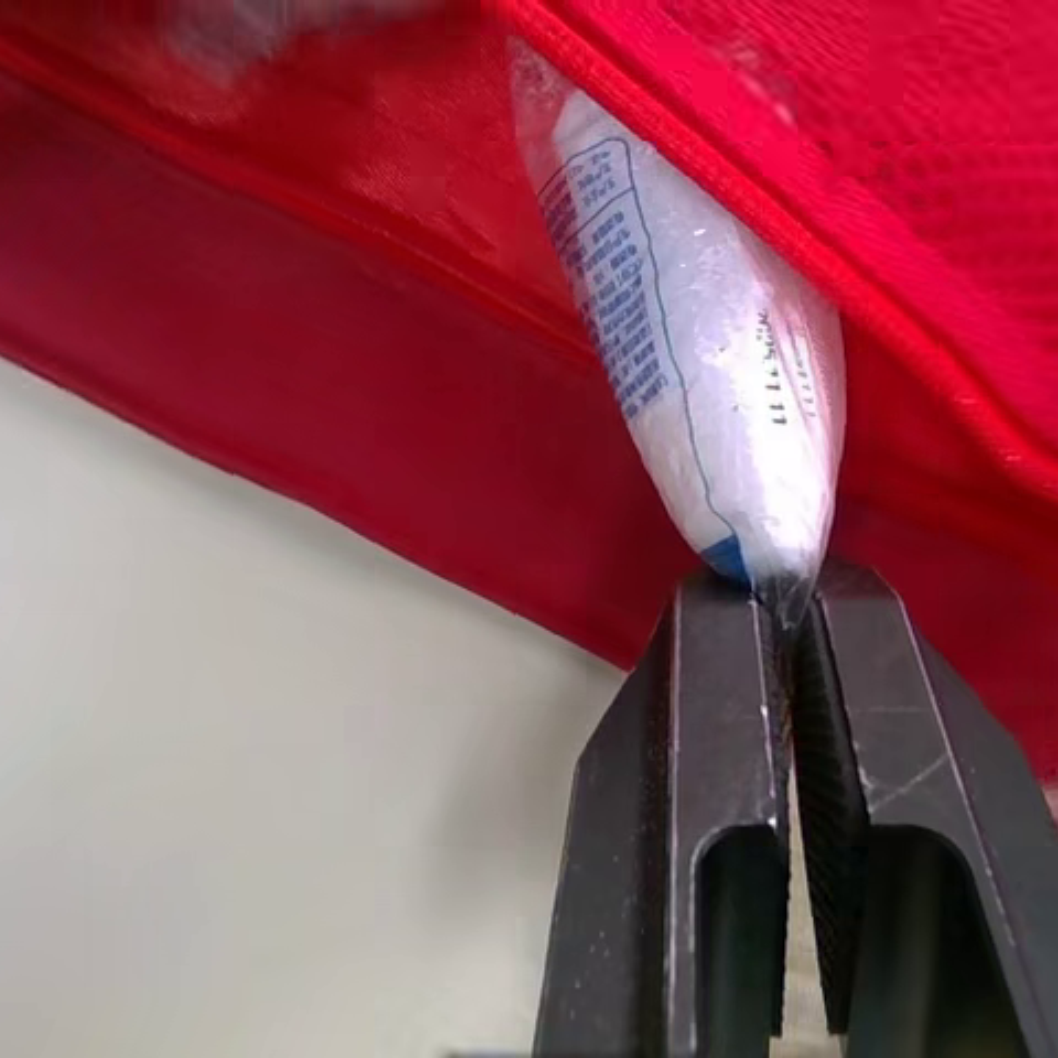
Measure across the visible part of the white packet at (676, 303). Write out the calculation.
Actual size: about 2.1 cm
Edges: (593, 338), (782, 260)
Size in the image = sqrt((782 - 593)^2 + (338 - 260)^2) = 204 px
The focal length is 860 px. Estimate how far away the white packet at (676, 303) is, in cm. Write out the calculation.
Distance from the camera = focal length * actual size / size in the image = 860 * 2.1 / 204 = 8.9 cm
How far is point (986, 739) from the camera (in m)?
0.066
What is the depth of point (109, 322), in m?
0.110
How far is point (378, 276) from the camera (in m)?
0.113
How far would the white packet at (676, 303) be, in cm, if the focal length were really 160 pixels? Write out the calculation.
Distance from the camera = focal length * actual size / size in the image = 160 * 2.1 / 204 = 1.6 cm
